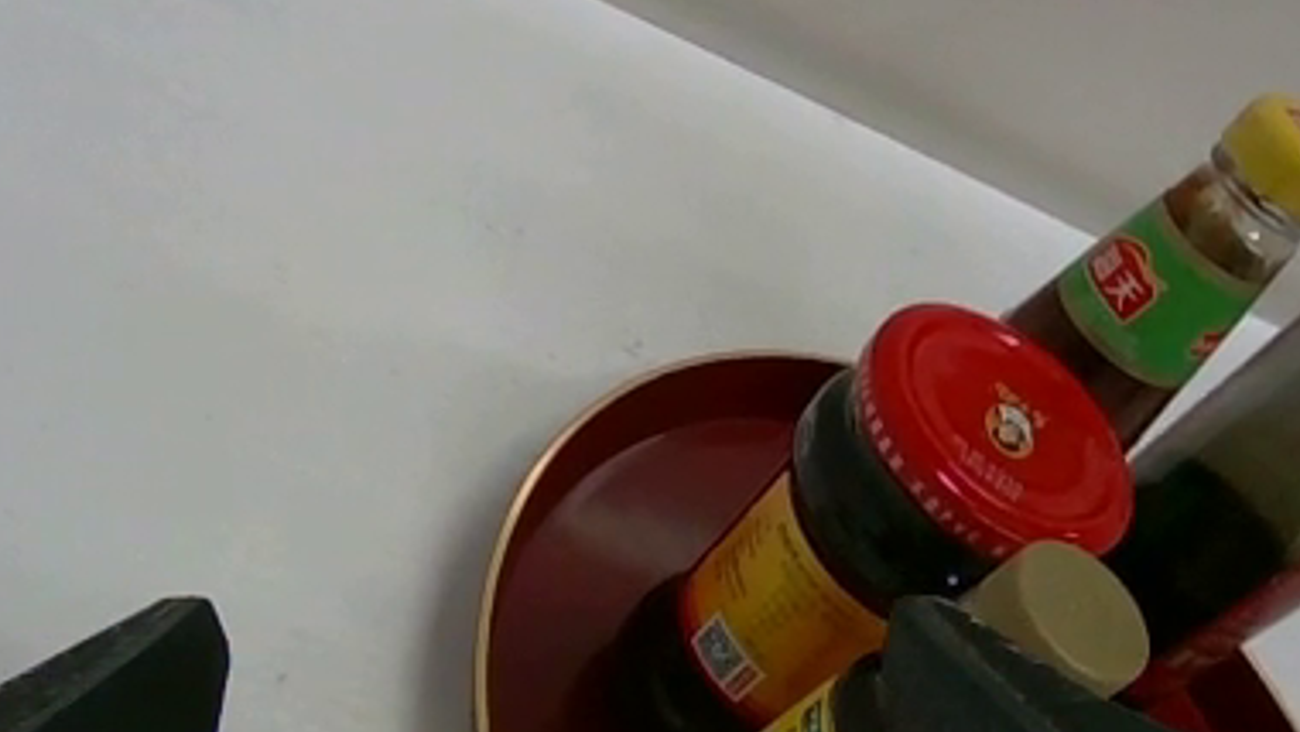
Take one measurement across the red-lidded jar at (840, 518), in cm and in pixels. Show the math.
Actual span: about 13.4 cm
Endpoints: (622, 639), (1078, 388)
Span in the image = sqrt((1078 - 622)^2 + (639 - 388)^2) = 521 px
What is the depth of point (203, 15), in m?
0.46
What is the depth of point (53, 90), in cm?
41.0
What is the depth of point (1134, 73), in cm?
62.3
